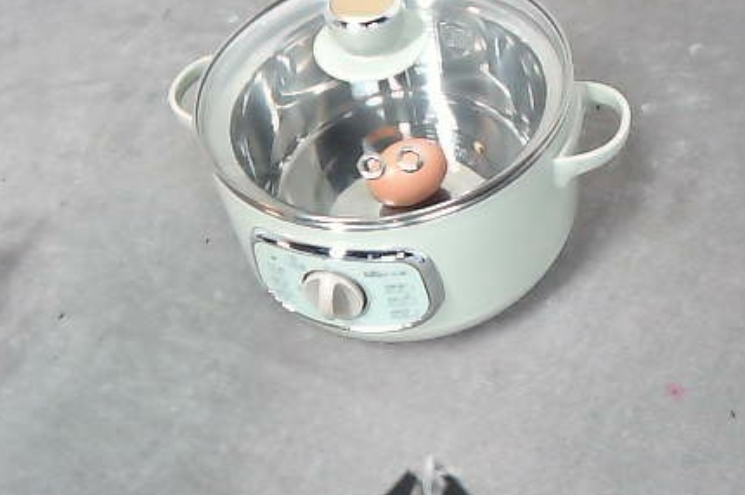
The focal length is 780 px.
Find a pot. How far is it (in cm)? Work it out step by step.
Position in the image: (456, 281)
Edge pixels: (252, 259), (559, 28)
Apparent size = √((559 - 252)² + (259 - 28)²) = 384 px
Real size ≈ 24.3 cm
Distance from the camera = focal length × real size / apparent size = 780 × 24.3 / 384 = 49.4 cm
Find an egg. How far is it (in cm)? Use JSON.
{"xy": [418, 168], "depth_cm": 52.9}
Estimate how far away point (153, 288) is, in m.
0.60
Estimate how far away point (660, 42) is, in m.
0.68
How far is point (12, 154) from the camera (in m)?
0.69
